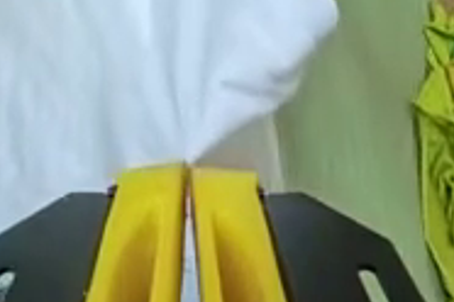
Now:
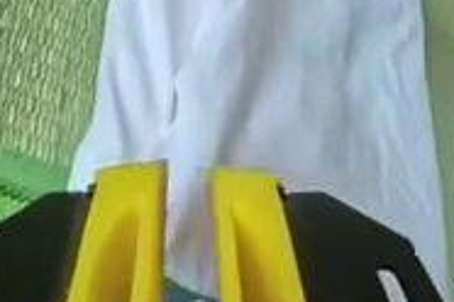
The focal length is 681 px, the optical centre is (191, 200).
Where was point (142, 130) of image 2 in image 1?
out of view
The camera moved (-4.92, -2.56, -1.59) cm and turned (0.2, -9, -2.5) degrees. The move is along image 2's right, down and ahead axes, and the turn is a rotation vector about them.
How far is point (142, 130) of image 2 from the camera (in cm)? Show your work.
Same point in image 1: out of view, so can't triangulate
Depth by eye ≈ 28.8 cm
